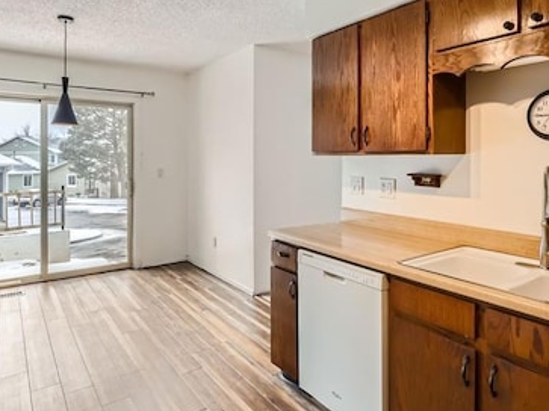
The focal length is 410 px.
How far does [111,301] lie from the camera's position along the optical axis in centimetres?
404

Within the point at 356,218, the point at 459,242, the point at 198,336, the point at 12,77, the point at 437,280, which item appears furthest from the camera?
the point at 12,77

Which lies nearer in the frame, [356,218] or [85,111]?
[356,218]

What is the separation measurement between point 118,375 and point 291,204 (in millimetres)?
2285

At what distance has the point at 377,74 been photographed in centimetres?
218

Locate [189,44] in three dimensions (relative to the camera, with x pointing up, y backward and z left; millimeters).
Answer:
(1598, -3943, 827)

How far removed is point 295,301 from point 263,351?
0.83 meters

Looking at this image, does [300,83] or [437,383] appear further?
[300,83]

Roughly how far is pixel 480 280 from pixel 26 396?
2533 millimetres

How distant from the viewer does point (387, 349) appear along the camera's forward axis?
1838mm

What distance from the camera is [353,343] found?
198 cm

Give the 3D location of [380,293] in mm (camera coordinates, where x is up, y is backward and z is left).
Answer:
(-379, -1805, -467)

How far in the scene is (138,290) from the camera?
4.34 m

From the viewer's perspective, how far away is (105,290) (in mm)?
4363

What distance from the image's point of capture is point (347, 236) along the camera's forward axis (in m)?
2.35

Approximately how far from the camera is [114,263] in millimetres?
5164

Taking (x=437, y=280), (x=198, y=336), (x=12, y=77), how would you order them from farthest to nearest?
1. (x=12, y=77)
2. (x=198, y=336)
3. (x=437, y=280)

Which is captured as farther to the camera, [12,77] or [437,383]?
[12,77]

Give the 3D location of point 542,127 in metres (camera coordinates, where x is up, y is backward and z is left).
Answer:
(0.35, -1.75, -1.21)

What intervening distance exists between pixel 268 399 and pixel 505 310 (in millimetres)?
1519

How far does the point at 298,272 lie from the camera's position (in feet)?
7.60

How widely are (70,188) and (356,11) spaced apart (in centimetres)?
396

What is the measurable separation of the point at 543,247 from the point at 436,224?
1.99ft
